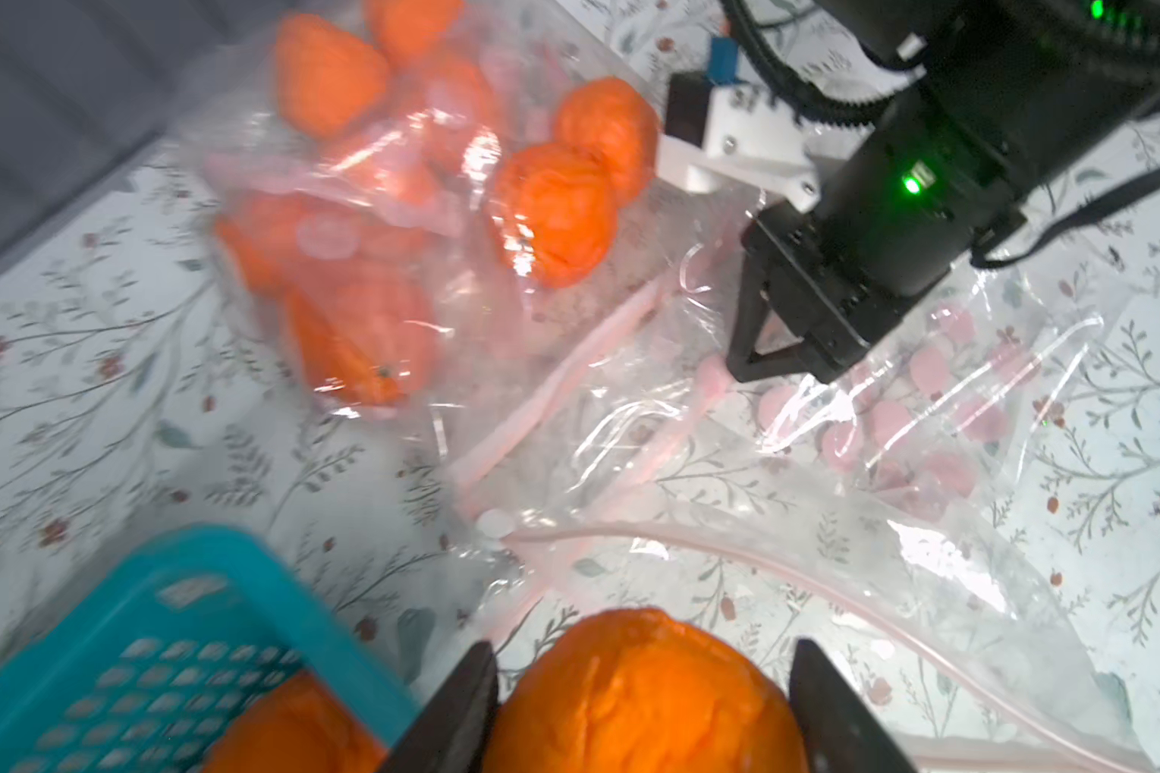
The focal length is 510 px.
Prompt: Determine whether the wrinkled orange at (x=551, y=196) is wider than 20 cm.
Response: no

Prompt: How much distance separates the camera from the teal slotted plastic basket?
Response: Looks like 17.4 cm.

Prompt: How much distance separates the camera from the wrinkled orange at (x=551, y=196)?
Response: Close to 26.9 cm.

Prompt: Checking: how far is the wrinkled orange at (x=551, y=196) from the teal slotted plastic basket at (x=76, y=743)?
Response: Around 26.9 cm.

